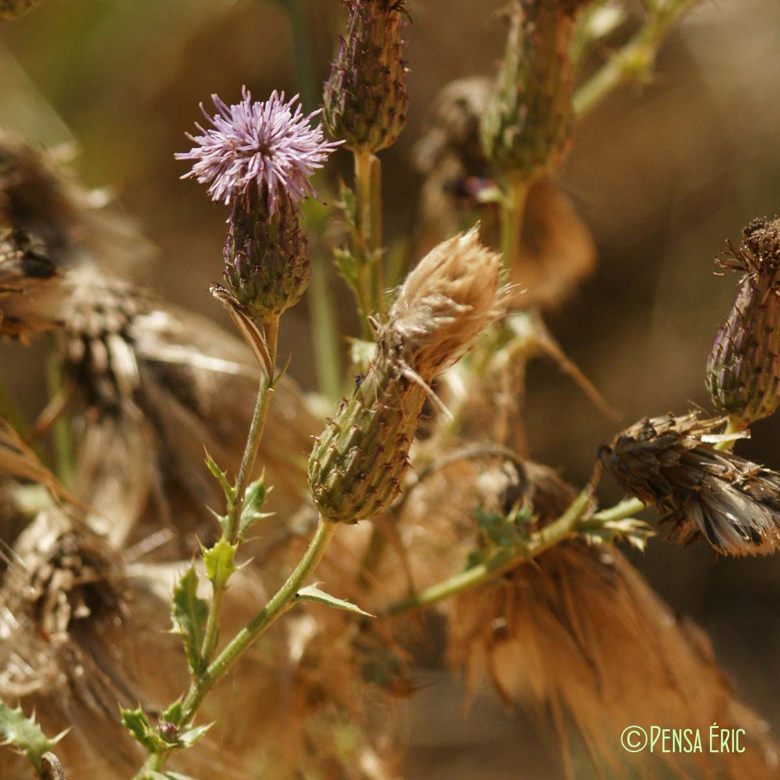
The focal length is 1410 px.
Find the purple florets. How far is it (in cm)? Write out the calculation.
Location: (258, 151)
Endpoints: (175, 155), (339, 143)
Apparent size = sqrt((339 - 175)**2 + (155 - 143)**2) = 164 px
Real size ~ 1.5 cm
Distance = focal length * real size / apparent size = 1410 * 1.5 / 164 = 12.9 cm
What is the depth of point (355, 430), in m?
0.13
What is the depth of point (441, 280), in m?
0.12
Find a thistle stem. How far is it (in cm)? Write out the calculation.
Location: (242, 487)
Endpoints: (205, 663), (277, 319)
Apparent size = sqrt((277 - 205)**2 + (663 - 319)**2) = 351 px
Real size ~ 3.2 cm
Distance = focal length * real size / apparent size = 1410 * 3.2 / 351 = 12.9 cm
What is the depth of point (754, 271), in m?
0.14
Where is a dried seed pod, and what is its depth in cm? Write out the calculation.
Location: (402, 378)
Endpoints: (327, 519), (475, 229)
Apparent size = sqrt((475 - 327)**2 + (519 - 229)**2) = 326 px
Real size ~ 2.9 cm
Distance = focal length * real size / apparent size = 1410 * 2.9 / 326 = 12.5 cm
